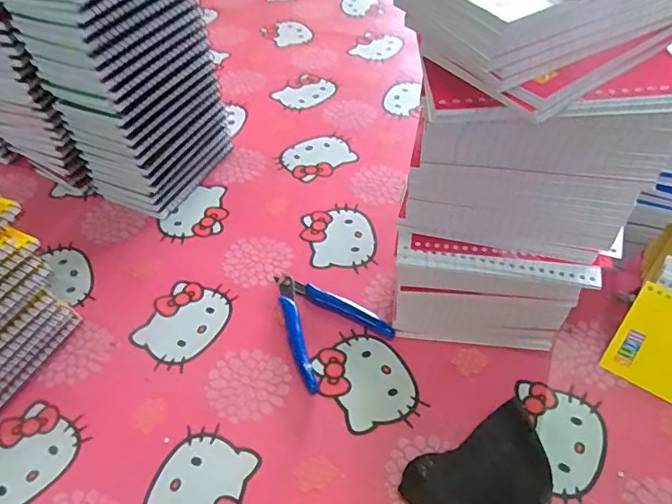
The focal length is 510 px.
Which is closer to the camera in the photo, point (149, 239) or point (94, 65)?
point (94, 65)

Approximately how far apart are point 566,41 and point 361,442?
0.294 metres

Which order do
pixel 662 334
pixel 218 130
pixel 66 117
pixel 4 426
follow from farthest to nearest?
pixel 218 130
pixel 66 117
pixel 4 426
pixel 662 334

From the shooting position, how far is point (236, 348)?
44.1cm

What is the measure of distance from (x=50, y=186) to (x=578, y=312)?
22.65 inches

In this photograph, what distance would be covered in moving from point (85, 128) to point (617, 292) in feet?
1.726

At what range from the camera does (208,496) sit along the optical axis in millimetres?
363

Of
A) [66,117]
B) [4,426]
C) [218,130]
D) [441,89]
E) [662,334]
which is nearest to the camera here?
[441,89]

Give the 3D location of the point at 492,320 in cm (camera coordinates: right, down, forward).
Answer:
(12.8, 5.6, 40.5)

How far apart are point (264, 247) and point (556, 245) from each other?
0.937 ft

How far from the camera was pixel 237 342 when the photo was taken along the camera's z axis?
0.444 m

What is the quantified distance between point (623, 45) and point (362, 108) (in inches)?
17.11

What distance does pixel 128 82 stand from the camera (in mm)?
459

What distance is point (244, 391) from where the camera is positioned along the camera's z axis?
41.2 centimetres

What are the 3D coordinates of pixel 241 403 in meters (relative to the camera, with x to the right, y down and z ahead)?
(-0.074, 0.120, 0.406)

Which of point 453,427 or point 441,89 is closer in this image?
point 441,89

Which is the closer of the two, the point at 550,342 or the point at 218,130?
the point at 550,342

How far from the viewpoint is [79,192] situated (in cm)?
58.2

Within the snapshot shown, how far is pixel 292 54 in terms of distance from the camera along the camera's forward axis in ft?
2.518

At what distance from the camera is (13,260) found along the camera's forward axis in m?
0.389

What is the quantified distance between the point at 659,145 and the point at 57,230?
1.780 feet

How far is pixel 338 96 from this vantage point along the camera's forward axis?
0.684 meters

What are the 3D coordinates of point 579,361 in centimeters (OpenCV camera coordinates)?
(20.0, 9.0, 40.3)
